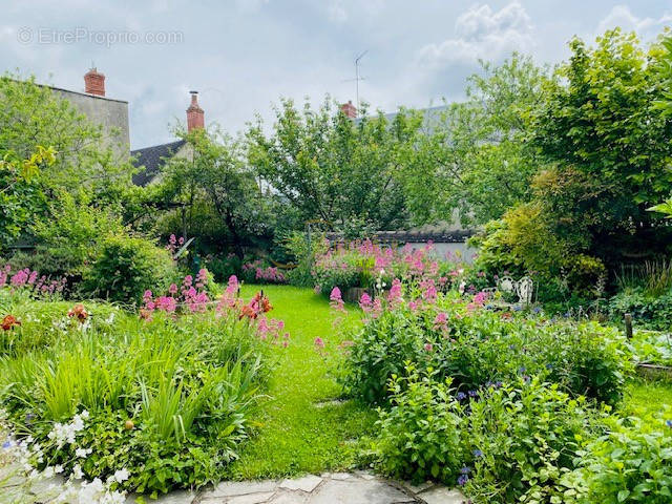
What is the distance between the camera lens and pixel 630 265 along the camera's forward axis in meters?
7.59

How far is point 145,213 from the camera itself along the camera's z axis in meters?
13.8

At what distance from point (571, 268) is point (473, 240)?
2.44m

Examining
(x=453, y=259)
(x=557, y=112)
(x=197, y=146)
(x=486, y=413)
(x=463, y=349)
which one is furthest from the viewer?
(x=197, y=146)

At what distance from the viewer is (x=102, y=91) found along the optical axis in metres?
16.8

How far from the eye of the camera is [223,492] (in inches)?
107

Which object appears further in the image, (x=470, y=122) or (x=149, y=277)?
(x=470, y=122)

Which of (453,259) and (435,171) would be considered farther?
(435,171)

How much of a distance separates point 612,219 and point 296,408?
617 centimetres

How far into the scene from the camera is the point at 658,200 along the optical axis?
7000 mm

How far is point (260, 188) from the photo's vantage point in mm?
15945

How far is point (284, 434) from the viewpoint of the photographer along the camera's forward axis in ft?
11.3

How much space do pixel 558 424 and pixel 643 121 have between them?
6.12m

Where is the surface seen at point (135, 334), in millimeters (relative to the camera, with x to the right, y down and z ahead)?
(-1707, 703, 4141)

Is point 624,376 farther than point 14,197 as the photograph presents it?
No

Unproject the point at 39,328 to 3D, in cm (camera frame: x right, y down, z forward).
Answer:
(-292, 75, 478)

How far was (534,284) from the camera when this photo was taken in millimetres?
8023

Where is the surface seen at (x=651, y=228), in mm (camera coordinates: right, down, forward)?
(4934, -369, 7586)

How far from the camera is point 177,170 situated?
14.5 metres

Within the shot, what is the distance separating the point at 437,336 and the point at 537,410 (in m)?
1.26

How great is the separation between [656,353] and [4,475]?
17.7 feet

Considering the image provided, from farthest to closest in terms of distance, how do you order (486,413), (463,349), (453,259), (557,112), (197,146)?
(197,146) → (453,259) → (557,112) → (463,349) → (486,413)

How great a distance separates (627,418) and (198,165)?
13.5 metres
